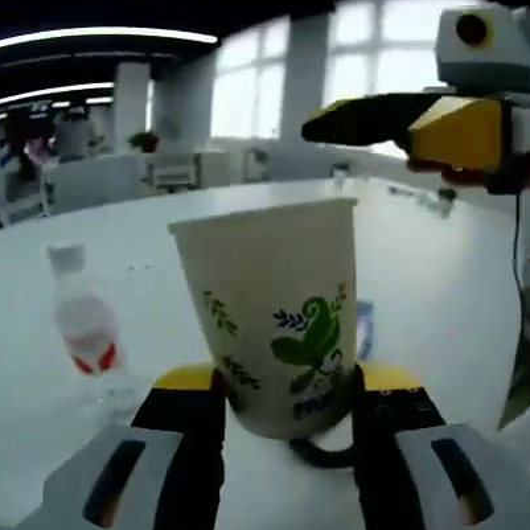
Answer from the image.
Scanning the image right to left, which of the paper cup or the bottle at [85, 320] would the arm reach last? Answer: the bottle
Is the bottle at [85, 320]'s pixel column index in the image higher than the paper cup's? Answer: no
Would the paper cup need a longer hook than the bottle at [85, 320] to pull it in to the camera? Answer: no
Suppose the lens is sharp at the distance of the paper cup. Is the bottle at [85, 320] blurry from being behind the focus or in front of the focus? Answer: behind the focus
